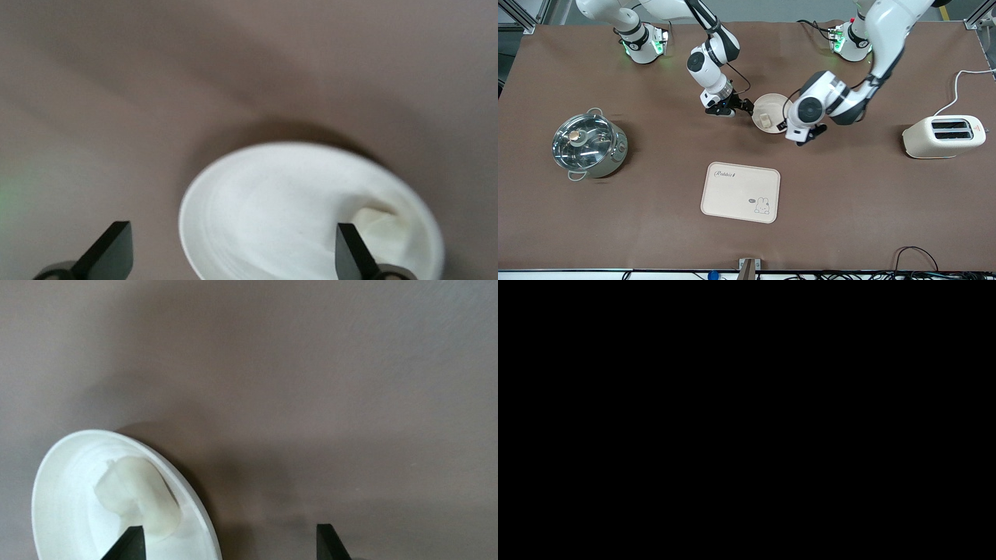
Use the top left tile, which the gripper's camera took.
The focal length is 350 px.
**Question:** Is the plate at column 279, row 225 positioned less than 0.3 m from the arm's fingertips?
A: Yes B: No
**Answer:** A

